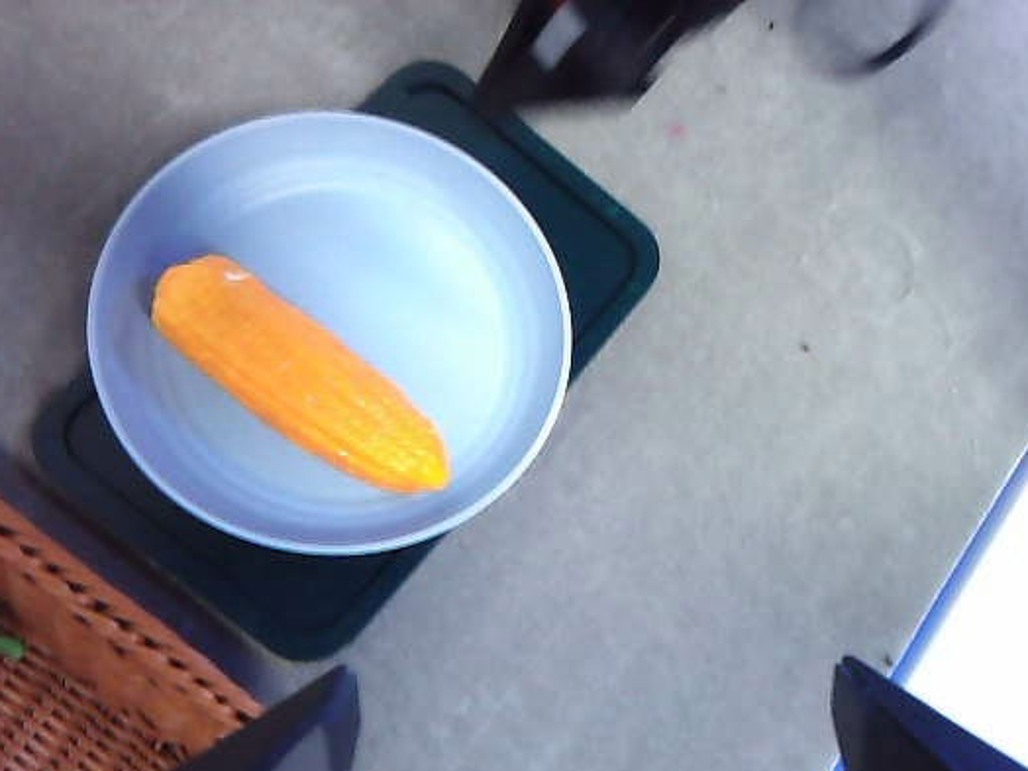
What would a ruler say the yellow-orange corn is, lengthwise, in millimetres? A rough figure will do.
143 millimetres
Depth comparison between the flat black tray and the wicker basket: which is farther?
the flat black tray
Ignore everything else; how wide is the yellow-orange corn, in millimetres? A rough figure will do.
46 millimetres
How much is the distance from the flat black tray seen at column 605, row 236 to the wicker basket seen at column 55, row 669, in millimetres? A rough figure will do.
314 millimetres
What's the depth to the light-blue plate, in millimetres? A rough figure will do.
439 millimetres
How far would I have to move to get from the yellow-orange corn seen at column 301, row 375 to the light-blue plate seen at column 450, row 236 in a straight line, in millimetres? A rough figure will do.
115 millimetres
